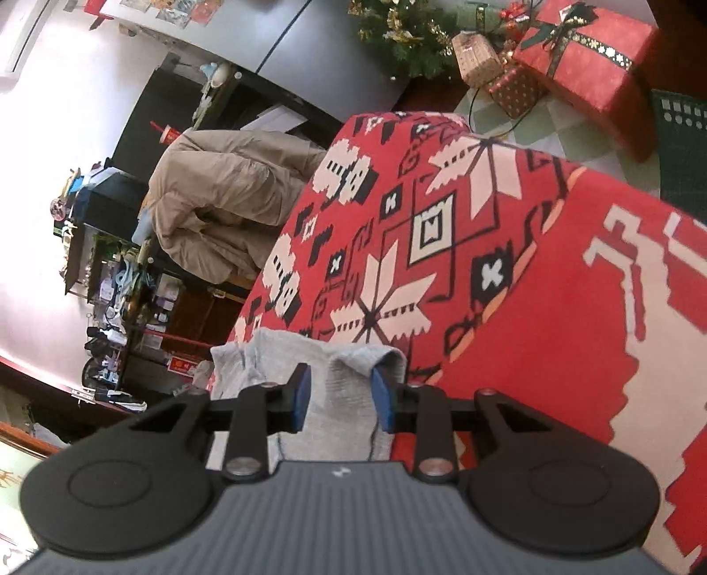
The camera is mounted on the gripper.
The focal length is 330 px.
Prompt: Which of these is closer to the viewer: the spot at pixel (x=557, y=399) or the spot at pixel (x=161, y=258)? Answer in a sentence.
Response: Of the spot at pixel (x=557, y=399) and the spot at pixel (x=161, y=258), the shallower in depth is the spot at pixel (x=557, y=399).

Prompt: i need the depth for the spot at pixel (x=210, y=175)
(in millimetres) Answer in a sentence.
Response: The estimated depth of the spot at pixel (x=210, y=175) from the camera is 799 millimetres.

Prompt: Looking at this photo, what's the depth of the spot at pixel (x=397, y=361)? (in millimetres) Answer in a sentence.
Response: Looking through the camera, the spot at pixel (x=397, y=361) is about 156 millimetres away.

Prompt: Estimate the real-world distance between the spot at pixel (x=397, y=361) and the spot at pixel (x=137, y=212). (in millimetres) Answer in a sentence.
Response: Between the spot at pixel (x=397, y=361) and the spot at pixel (x=137, y=212), the distance is 1628 millimetres.

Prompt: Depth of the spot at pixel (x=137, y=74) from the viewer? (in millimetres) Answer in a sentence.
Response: The camera is separated from the spot at pixel (x=137, y=74) by 1280 millimetres.

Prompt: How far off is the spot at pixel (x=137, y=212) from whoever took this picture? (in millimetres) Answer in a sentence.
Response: The z-distance from the camera to the spot at pixel (x=137, y=212) is 1352 millimetres.

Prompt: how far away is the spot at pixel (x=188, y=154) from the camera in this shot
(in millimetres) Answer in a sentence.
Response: The estimated depth of the spot at pixel (x=188, y=154) from the camera is 787 millimetres.

